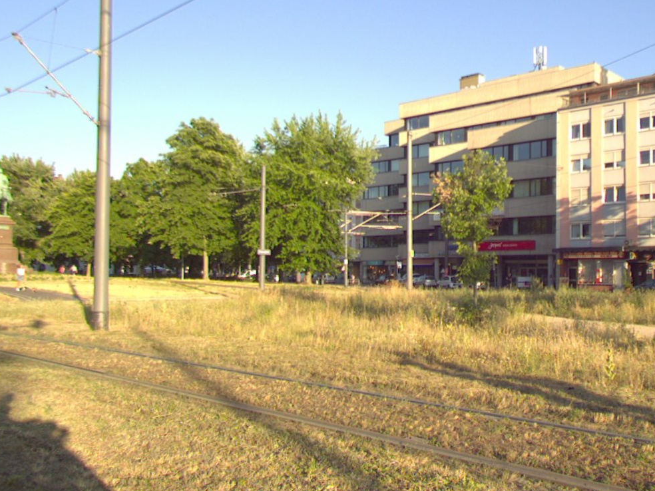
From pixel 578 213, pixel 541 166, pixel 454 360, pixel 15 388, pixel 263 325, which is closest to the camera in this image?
pixel 15 388

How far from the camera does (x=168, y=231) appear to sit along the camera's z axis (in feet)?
227

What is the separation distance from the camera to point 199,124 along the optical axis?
2725 inches

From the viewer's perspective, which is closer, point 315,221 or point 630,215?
point 630,215

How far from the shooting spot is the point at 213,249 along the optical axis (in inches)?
2755

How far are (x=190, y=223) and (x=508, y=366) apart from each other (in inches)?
2400

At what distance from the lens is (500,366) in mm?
10483

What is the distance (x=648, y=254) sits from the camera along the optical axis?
51872 mm

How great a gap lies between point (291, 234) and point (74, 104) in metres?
44.5

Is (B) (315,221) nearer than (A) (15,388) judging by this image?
No

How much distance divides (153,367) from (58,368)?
150 centimetres

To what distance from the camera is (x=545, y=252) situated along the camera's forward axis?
65.7 metres

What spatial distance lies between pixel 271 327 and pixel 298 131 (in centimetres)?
4617

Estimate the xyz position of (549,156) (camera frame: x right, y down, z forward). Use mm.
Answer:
(22964, -9068, 66294)

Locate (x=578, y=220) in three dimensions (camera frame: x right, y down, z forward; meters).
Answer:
(22.50, -2.21, 57.12)

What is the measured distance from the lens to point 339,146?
206 ft

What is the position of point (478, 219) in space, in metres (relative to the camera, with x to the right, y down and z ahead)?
(3.85, -0.64, 16.56)

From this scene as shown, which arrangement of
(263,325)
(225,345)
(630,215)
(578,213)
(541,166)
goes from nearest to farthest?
1. (225,345)
2. (263,325)
3. (630,215)
4. (578,213)
5. (541,166)

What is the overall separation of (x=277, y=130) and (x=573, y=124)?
2771 centimetres

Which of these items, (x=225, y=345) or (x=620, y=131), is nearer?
(x=225, y=345)

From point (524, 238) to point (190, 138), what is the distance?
3523 cm

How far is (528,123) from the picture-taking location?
67.4 metres

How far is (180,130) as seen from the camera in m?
70.5
